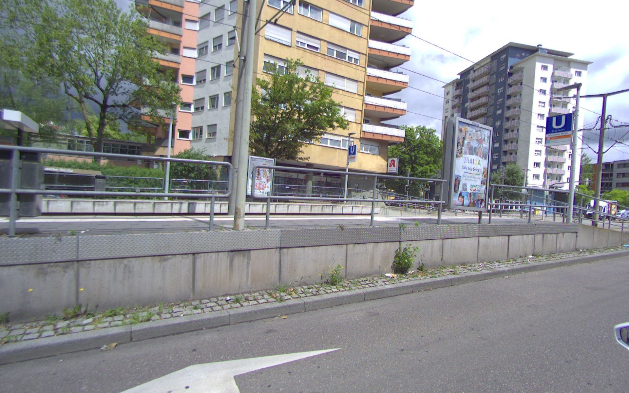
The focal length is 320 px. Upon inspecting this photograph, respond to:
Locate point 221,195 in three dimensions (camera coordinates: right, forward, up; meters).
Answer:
(-1.29, 4.35, 0.04)

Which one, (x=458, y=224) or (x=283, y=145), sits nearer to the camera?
(x=458, y=224)

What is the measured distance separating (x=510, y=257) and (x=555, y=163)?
293 ft

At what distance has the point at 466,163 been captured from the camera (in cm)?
703

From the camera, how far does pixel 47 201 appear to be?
10157 millimetres

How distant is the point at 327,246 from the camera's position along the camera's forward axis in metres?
5.14

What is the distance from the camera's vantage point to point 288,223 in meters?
5.45

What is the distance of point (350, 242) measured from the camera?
17.6 ft

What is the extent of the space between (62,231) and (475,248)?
734 centimetres

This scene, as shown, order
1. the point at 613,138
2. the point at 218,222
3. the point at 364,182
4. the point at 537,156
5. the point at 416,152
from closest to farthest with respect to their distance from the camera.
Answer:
the point at 218,222 → the point at 613,138 → the point at 364,182 → the point at 416,152 → the point at 537,156

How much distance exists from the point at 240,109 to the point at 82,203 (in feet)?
30.6

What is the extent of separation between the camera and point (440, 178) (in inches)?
261

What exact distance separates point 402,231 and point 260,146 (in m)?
23.5

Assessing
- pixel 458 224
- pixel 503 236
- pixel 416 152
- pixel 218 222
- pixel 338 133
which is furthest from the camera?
pixel 416 152

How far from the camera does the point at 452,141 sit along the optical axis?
6.66 meters

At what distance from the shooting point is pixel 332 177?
36.5m

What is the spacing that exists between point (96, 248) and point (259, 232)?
1.91m

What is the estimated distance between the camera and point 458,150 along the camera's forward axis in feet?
22.6

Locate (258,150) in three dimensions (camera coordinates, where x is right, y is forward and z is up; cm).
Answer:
(-455, 2529, 368)

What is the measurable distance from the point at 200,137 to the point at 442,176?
29.7 meters

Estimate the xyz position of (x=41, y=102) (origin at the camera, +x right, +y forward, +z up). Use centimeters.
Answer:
(-2360, 2768, 794)

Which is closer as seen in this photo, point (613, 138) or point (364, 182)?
point (613, 138)

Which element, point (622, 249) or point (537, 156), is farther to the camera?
point (537, 156)
